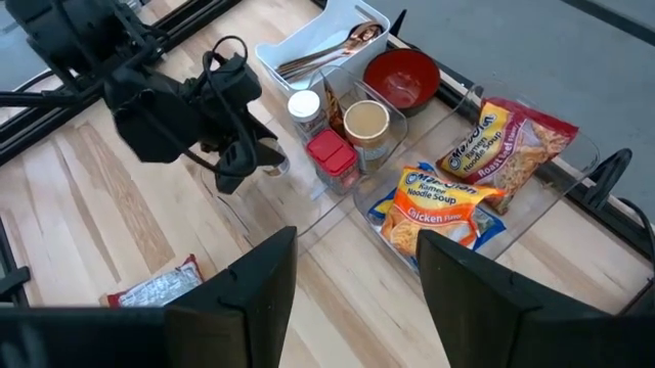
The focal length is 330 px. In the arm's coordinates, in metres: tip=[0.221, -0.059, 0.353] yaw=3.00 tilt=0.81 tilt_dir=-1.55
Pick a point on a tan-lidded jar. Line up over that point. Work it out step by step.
Tan-lidded jar: pixel (365, 122)
Where the gripper would land: (381, 316)
Offset right in the image ~ -0.005 m
Offset up in the image ~ 0.226 m
Image right, in the arm's axes = (cos(yaw), sin(yaw)) = (cos(3.00), sin(3.00)) = (-0.990, 0.141)
Image up, in the arm's axes = (-sin(yaw), cos(yaw)) = (-0.141, -0.990)
Move = offset right * image right + offset up * image up = -0.005 * (-0.990, 0.141) + 0.226 * (-0.141, -0.990) = (-0.027, -0.224) m
Goal = tip + move = (0.221, -0.059) + (-0.027, -0.224) = (0.194, -0.283) m
Distance to move = sqrt((-0.027)**2 + (-0.224)**2) = 0.226 m
Lined up before moving (within 0.02 m)? 0.226 >= 0.02, so no
